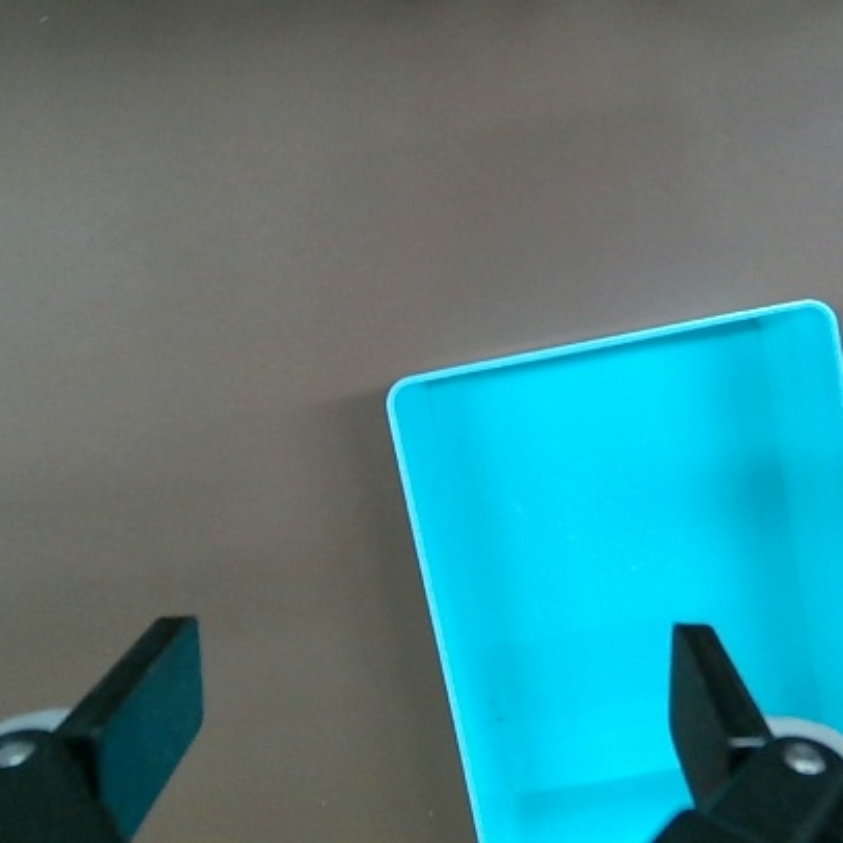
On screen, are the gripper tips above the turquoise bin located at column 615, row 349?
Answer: No.
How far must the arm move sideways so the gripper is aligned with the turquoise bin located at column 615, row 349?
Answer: It's 3.6 inches to the right.
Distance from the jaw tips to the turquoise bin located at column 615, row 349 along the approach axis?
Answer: 14.1 inches.
